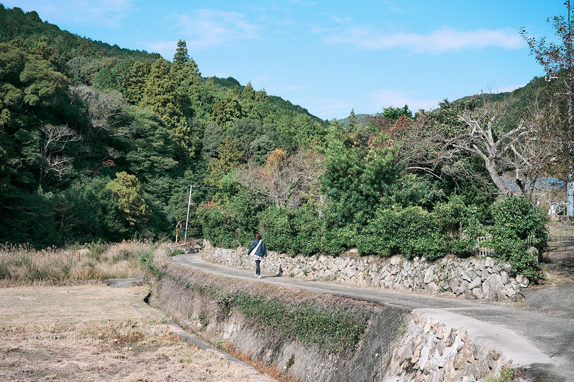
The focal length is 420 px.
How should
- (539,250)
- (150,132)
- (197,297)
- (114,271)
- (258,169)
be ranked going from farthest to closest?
(150,132), (258,169), (114,271), (197,297), (539,250)

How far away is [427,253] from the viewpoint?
36.6 feet

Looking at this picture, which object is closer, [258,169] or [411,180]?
[411,180]

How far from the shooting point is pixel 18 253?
21500 mm

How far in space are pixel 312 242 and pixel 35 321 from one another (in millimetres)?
9272

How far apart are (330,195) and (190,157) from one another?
47.7 metres

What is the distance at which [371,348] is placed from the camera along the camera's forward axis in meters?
7.55

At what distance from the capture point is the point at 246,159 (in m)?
55.7

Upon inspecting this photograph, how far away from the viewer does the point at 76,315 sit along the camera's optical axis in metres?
13.7

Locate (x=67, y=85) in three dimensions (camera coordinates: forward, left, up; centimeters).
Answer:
(4375, 2264, 1092)

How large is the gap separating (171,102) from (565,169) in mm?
58106

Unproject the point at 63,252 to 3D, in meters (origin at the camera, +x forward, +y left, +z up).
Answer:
(24.23, 12.76, -3.54)

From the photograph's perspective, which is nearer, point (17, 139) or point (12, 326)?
point (12, 326)

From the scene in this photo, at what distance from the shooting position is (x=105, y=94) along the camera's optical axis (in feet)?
177

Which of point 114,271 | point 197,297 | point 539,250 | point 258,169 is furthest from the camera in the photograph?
point 258,169

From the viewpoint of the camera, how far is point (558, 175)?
976cm

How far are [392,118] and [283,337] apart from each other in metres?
14.0

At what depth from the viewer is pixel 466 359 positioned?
5.30m

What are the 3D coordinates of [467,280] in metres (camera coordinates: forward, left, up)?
(9.98, -4.24, -2.11)

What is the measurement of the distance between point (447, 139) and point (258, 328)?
415 inches

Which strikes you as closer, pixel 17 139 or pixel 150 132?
pixel 17 139

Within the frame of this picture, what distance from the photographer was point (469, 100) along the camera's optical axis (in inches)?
732

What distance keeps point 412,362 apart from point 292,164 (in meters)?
25.0
